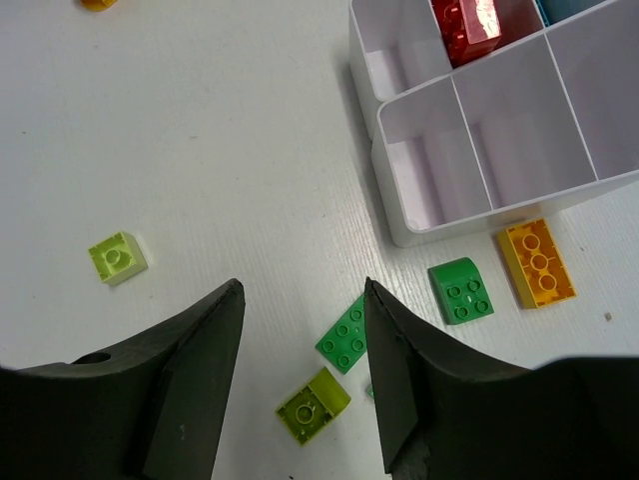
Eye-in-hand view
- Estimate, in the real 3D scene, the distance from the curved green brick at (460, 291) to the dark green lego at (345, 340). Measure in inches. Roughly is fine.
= 4
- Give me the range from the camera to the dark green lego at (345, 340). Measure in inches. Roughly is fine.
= 12
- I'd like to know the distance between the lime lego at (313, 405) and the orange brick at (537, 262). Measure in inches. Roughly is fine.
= 8
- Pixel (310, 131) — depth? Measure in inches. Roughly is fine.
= 14
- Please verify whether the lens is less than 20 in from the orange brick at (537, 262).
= Yes
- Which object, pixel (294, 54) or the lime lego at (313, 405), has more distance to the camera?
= pixel (294, 54)
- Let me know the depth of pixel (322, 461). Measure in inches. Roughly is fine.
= 12
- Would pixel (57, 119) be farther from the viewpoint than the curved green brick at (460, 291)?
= Yes
